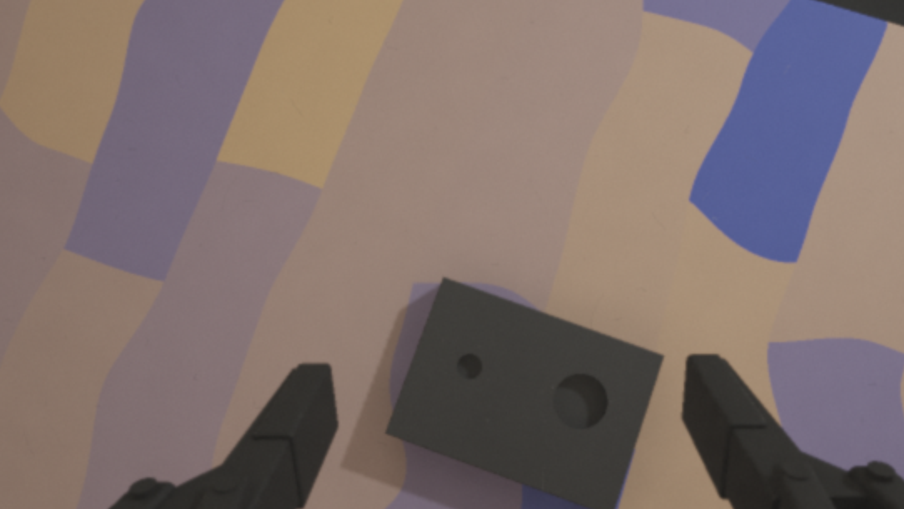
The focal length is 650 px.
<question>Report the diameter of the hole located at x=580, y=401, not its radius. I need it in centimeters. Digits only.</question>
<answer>2</answer>
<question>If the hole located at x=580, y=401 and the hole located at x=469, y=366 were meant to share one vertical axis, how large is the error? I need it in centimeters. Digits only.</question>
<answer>4</answer>
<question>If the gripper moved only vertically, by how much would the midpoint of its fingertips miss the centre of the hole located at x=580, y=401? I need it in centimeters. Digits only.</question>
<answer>3</answer>
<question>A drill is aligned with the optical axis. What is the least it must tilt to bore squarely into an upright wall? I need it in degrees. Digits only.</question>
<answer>80</answer>
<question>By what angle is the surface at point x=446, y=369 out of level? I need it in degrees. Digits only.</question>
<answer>0</answer>
